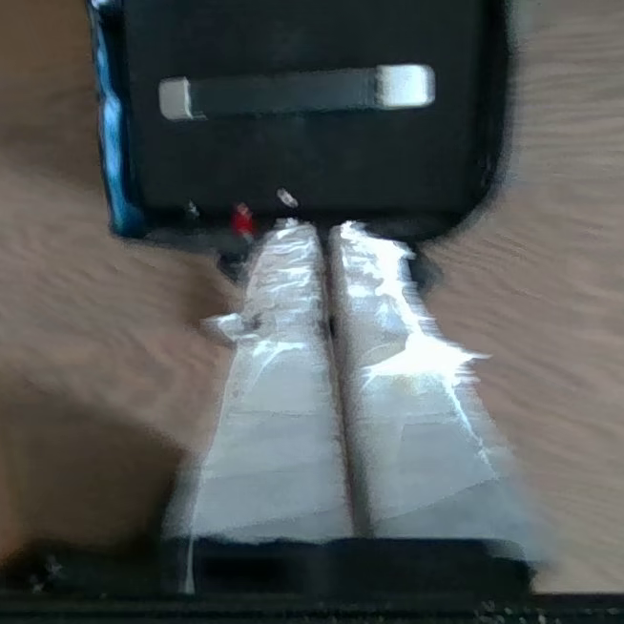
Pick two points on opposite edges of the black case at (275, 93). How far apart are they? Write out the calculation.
Physical size ≈ 30.0 cm
Edges: (99, 102), (507, 83)
Size in pixels = √((507 − 99)² + (102 − 83)²) = 408 px
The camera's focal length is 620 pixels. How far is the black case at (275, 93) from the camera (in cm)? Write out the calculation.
Depth = focal length × physical size / size in pixels = 620 × 30.0 / 408 = 45.6 cm
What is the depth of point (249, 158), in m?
0.460
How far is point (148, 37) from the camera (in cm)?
46.8
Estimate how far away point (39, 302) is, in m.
0.747
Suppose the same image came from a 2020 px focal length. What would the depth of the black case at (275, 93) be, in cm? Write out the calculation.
Depth = focal length × physical size / size in pixels = 2020 × 30.0 / 408 = 148.5 cm
